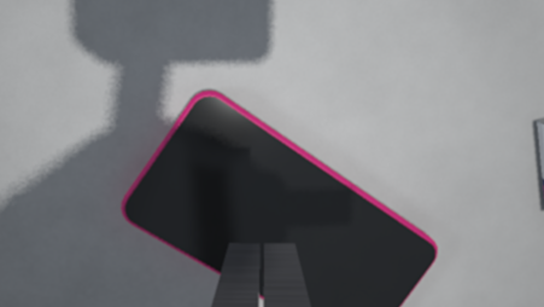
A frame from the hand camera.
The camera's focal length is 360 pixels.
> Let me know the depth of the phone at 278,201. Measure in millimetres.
166
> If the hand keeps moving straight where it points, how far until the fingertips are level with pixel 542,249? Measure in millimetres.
91
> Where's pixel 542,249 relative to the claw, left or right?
right
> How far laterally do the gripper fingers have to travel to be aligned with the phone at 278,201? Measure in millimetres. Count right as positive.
6
